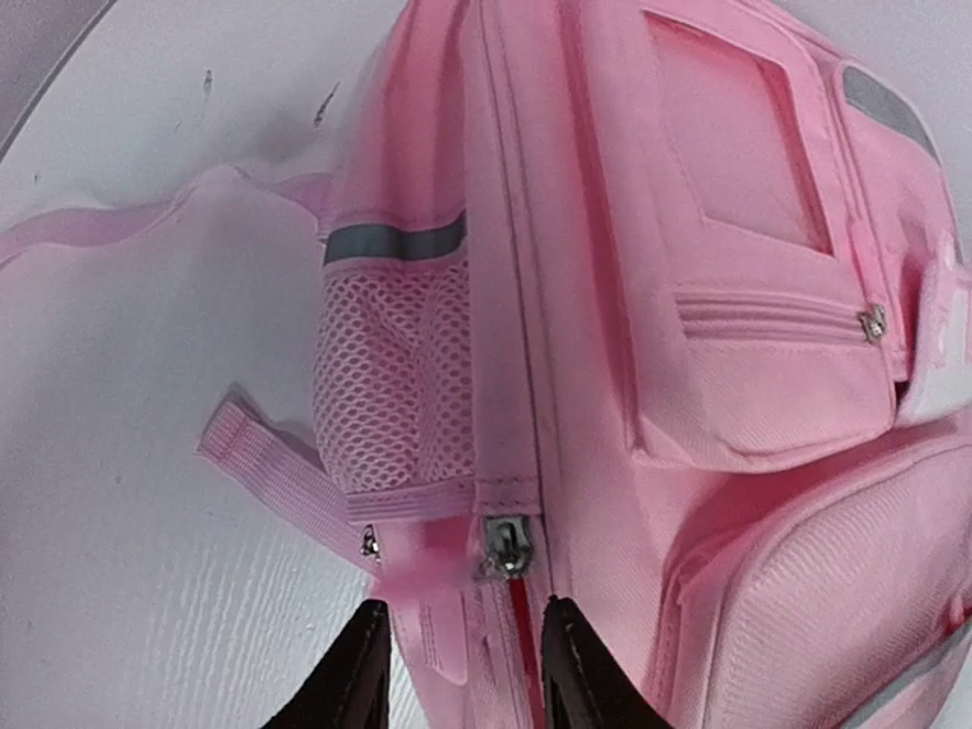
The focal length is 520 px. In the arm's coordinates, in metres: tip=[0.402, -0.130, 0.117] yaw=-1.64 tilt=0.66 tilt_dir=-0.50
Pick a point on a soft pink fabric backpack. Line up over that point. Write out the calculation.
Soft pink fabric backpack: at (646, 353)
Going straight down, the gripper lands at: (459, 600)
Gap right in the picture ~ 0.033 m
Gap up in the picture ~ 0.052 m
Picture right, in the arm's axes = (cos(yaw), sin(yaw)) = (cos(-1.64), sin(-1.64)) = (-0.069, -0.998)
Picture up, in the arm's axes = (-sin(yaw), cos(yaw)) = (0.998, -0.069)
Move = gap right * picture right + gap up * picture up = 0.033 * (-0.069, -0.998) + 0.052 * (0.998, -0.069) = (0.050, -0.037) m
New position = tip + move = (0.402, -0.130) + (0.050, -0.037) = (0.452, -0.167) m
Length of the move = sqrt(0.050**2 + (-0.037)**2) = 0.062 m
Lined up before the move (within 0.02 m)? 0.062 >= 0.02, so no
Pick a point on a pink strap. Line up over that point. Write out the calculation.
Pink strap: at (295, 489)
Going straight down, the gripper lands at: (459, 600)
Gap right in the picture ~ -0.039 m
Gap up in the picture ~ 0.012 m
Picture right, in the arm's axes = (cos(yaw), sin(yaw)) = (cos(-1.64), sin(-1.64)) = (-0.069, -0.998)
Picture up, in the arm's axes = (-sin(yaw), cos(yaw)) = (0.998, -0.069)
Move = gap right * picture right + gap up * picture up = -0.039 * (-0.069, -0.998) + 0.012 * (0.998, -0.069) = (0.015, 0.038) m
New position = tip + move = (0.402, -0.130) + (0.015, 0.038) = (0.417, -0.092) m
Length of the move = sqrt(0.015**2 + 0.038**2) = 0.041 m
Lined up before the move (within 0.02 m)? 0.041 >= 0.02, so no
